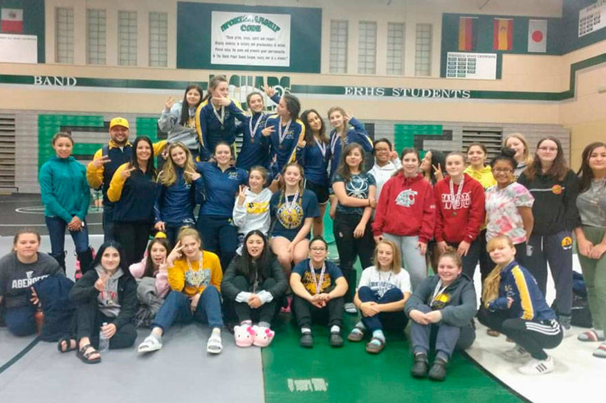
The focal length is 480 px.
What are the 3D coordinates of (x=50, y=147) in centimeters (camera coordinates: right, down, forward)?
(-658, -141, 1250)

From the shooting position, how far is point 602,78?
38.7ft

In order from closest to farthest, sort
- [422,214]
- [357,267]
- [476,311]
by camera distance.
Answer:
[476,311]
[422,214]
[357,267]

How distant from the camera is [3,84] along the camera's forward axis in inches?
475

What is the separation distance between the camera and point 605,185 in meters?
3.76

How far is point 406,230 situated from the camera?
4099 mm

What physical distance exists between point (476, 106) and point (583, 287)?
9.20 m

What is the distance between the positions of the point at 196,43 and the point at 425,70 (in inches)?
219

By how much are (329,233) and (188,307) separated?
3791mm

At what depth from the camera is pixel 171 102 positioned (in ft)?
16.6

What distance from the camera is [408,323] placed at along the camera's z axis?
4.42m

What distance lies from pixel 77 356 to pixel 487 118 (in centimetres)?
1208

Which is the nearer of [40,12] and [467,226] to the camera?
[467,226]

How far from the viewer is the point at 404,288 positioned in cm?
388

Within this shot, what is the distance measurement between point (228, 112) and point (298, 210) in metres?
1.31

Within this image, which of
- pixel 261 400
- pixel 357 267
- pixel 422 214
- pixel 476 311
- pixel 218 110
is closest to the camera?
pixel 261 400

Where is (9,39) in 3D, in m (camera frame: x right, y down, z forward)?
(-6.79, -3.75, 11.11)

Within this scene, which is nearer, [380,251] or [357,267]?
[380,251]

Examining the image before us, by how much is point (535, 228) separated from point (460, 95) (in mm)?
9361

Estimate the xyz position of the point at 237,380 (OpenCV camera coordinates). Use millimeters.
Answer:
(-420, 1149, 3083)

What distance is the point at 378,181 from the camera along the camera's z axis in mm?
4806

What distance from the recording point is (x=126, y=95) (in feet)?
39.9
